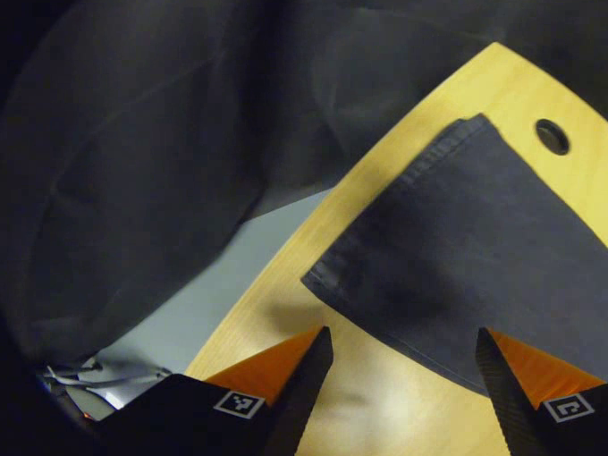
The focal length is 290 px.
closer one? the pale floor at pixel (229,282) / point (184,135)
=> Point (184,135).
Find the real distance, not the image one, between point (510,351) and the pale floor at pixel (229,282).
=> Approximately 100.3 cm.
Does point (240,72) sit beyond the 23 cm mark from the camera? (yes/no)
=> Yes.
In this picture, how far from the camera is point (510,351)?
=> Approximately 9.3 cm.
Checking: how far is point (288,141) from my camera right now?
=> Approximately 70.7 cm.
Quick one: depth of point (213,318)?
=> Approximately 101.5 cm.
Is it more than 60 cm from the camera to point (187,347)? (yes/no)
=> Yes.
